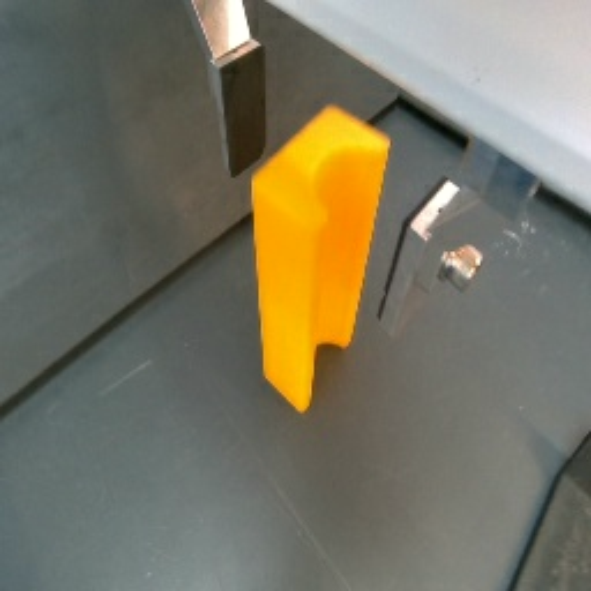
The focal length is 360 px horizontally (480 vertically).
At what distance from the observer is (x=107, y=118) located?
204 mm

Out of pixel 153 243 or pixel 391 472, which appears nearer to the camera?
pixel 391 472

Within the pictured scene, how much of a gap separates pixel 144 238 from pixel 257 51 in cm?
12.8

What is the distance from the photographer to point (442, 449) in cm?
18.3

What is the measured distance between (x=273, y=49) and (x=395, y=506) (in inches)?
9.18

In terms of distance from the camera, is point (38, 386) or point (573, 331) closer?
point (38, 386)

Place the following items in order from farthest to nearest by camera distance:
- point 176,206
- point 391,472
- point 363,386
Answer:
point 176,206, point 363,386, point 391,472

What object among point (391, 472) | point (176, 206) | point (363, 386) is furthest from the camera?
point (176, 206)

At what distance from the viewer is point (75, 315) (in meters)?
0.198

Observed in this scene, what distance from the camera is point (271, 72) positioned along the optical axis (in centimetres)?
25.6

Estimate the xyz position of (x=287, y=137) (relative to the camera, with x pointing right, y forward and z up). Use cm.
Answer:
(-0.1, 26.4, 8.8)

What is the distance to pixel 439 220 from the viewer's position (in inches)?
3.86

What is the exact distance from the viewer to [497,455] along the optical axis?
0.593 feet

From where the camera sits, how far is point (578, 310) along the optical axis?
0.735 feet

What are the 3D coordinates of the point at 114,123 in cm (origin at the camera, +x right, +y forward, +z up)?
(-10.0, 20.6, 7.5)

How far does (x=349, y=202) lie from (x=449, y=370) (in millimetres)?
106

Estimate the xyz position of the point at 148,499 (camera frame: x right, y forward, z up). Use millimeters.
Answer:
(-66, 170, -72)

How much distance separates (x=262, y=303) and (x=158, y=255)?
9.3cm

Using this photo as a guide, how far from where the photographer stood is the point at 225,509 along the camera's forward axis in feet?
0.554

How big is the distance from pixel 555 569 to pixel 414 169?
0.213 metres

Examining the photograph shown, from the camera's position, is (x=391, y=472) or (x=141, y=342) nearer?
(x=391, y=472)

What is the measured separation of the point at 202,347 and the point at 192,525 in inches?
2.86

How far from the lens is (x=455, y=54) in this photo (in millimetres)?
66
